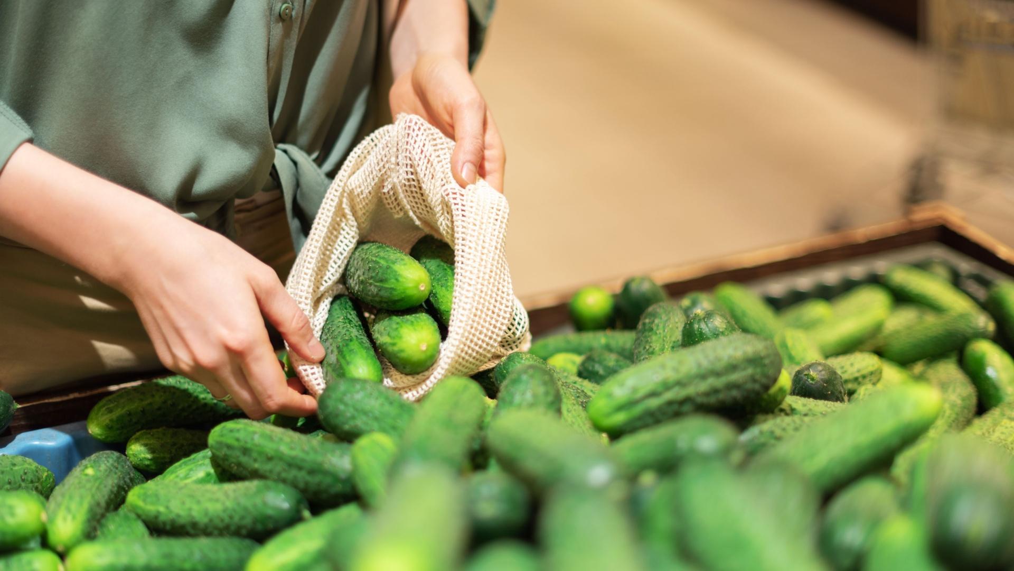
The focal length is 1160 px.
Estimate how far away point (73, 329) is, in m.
0.983
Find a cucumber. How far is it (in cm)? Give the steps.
Pixel: (687, 382)
Endpoints: (588, 413), (777, 356)
Size in pixels = √((777 − 588)² + (413 − 356)²) = 197 px
Real size ≈ 12.8 cm
Distance = focal length × real size ÷ size in pixels = 1160 × 12.8 ÷ 197 = 75.4 cm
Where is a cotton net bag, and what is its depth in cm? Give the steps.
Pixel: (400, 217)
Endpoints: (359, 143), (481, 369)
Size in pixels = √((481 − 359)² + (369 − 143)²) = 257 px
Real size ≈ 20.2 cm
Distance = focal length × real size ÷ size in pixels = 1160 × 20.2 ÷ 257 = 91.2 cm
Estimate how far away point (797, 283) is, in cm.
124.3
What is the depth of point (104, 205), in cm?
77.1
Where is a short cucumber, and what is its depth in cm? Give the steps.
Pixel: (87, 498)
Endpoints: (48, 544), (126, 456)
Size in pixels = √((126 − 48)² + (544 − 456)²) = 118 px
Real size ≈ 7.9 cm
Distance = focal length × real size ÷ size in pixels = 1160 × 7.9 ÷ 118 = 77.7 cm
